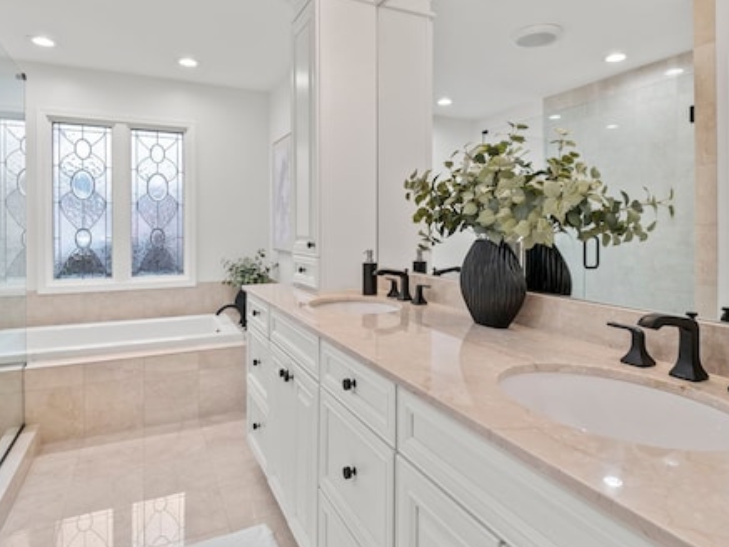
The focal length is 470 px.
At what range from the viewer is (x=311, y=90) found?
219 centimetres

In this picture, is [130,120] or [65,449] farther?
[130,120]

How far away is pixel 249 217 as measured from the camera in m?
4.18

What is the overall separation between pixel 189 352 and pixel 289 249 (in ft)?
3.68

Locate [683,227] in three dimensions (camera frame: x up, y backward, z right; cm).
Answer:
(11, -107, 74)

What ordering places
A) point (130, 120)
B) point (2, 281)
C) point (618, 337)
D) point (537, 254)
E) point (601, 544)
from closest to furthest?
point (601, 544) → point (618, 337) → point (537, 254) → point (2, 281) → point (130, 120)

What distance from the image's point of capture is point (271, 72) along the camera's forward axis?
3.59 m

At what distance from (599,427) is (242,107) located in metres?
3.87

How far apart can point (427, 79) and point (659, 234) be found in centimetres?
120

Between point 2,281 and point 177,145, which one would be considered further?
point 177,145

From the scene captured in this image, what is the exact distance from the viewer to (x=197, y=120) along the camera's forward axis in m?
3.92

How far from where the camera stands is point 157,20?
2684 millimetres

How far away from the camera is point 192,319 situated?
3906 millimetres

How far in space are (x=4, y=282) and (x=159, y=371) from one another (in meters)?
1.03

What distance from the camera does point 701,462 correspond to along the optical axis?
0.63 metres

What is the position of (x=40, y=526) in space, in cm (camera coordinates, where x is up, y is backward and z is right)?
(-102, -203, -132)

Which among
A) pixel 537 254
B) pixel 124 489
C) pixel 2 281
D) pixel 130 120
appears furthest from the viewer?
pixel 130 120

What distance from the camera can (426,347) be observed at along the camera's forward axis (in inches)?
48.6

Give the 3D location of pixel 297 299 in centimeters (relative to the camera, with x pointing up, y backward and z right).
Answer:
(-10, -205, -29)

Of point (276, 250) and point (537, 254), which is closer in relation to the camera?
point (537, 254)

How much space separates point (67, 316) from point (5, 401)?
1.22 m

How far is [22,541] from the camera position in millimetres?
1940

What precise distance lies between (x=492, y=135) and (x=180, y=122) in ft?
10.4
